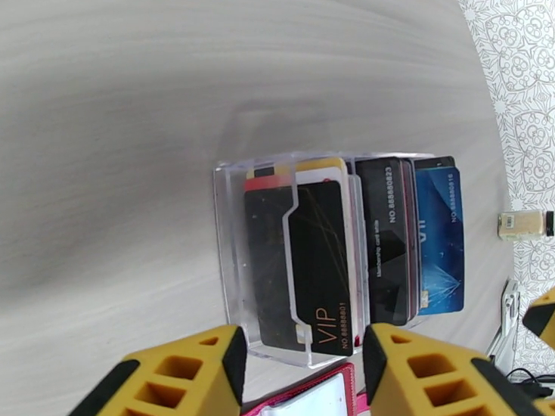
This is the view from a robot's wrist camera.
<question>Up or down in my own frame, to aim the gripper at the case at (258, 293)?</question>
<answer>down</answer>
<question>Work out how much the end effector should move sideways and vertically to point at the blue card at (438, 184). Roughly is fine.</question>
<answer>right by 8 cm; up by 1 cm</answer>
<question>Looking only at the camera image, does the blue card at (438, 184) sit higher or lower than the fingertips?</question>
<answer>higher</answer>
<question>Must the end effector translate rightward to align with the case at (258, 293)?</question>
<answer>nope</answer>
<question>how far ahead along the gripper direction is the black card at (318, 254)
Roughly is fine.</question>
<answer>5 cm</answer>
